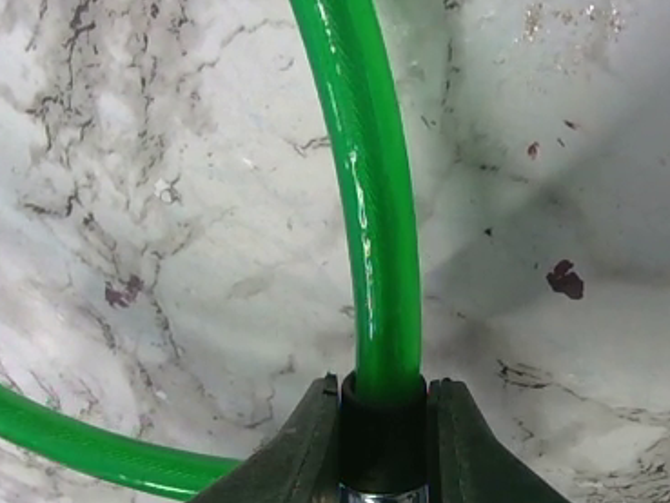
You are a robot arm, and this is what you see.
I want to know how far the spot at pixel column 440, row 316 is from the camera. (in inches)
6.6 inches.
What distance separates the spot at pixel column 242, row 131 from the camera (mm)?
165 millimetres.
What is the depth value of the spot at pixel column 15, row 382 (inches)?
12.9 inches.
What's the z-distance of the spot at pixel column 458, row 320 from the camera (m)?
0.165 metres.
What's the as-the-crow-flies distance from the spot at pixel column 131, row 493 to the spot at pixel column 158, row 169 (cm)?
21.4 centimetres.
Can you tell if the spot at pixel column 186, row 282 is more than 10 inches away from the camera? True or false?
False.
